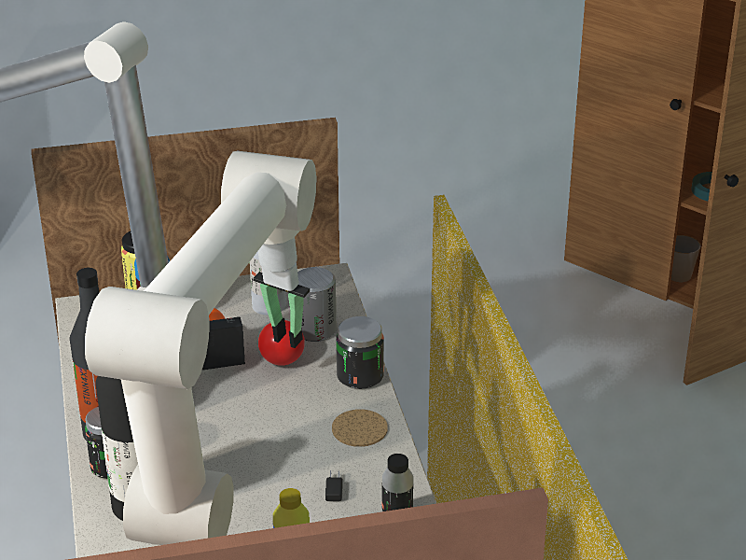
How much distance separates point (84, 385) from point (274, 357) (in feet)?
1.13

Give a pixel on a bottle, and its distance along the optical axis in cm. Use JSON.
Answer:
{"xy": [397, 483], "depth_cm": 220.5}

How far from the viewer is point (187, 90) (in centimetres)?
497.5

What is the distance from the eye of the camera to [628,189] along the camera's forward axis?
12.721 ft

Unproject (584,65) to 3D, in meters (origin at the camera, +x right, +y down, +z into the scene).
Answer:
(0.524, -0.531, 3.793)

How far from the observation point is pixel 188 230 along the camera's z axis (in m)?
2.87

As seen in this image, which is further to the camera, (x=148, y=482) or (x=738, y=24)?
(x=738, y=24)

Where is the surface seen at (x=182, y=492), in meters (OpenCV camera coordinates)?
(-0.243, 0.270, 1.946)

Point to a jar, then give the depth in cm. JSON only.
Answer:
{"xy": [360, 352], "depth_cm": 246.9}

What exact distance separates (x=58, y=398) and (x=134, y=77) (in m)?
1.59

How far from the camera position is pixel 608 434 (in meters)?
3.52

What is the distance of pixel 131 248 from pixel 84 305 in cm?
36.9

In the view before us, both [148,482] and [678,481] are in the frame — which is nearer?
[148,482]

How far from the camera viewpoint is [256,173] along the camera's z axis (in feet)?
7.32

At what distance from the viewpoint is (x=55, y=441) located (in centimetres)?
350.1

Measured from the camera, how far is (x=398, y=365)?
3.74 m

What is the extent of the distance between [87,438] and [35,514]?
1.07 m

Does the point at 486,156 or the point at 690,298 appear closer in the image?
the point at 690,298

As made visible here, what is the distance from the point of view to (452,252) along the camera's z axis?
2.71 metres
